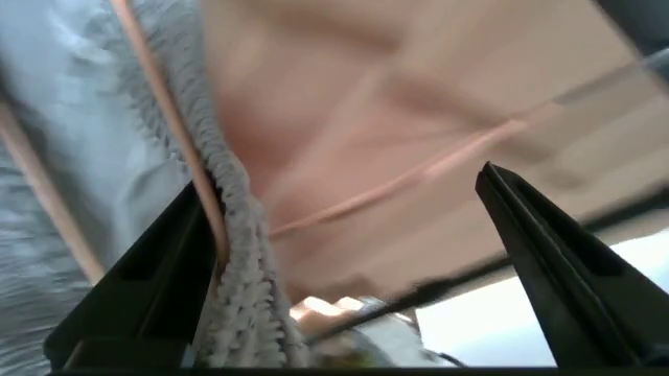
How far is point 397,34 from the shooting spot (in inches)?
12.64

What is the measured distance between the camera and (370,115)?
1.338 ft

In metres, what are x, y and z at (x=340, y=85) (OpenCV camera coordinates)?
(0.008, -0.112, 0.363)

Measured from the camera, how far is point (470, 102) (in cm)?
40.8

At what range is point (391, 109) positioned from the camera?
1.325ft

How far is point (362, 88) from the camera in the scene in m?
0.371

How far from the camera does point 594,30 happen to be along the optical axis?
349mm

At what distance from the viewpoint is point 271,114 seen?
389 millimetres

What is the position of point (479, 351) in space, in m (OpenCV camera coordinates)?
(0.459, 0.511, 1.045)

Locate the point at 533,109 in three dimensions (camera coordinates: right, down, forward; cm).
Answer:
(26.5, -10.5, 44.1)

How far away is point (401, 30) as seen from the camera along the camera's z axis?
1.041 ft

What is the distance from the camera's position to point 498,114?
43.6cm

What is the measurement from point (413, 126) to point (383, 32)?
5.79 inches
